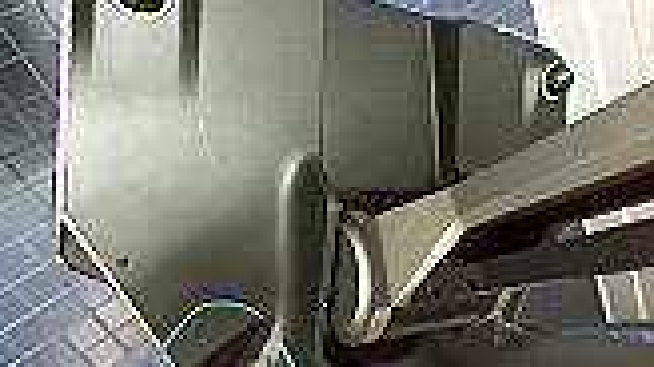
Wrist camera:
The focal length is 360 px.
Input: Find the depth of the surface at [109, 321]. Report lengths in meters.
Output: Maybe 0.570 meters.
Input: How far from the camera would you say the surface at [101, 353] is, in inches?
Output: That's 22.4 inches.
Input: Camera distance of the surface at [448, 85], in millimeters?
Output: Approximately 473 millimeters.
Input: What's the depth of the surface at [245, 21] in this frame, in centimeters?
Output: Maybe 34.1 centimeters.
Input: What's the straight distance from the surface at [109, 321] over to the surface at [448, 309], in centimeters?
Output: Close to 53.6 centimeters.
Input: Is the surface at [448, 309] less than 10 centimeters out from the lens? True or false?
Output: false
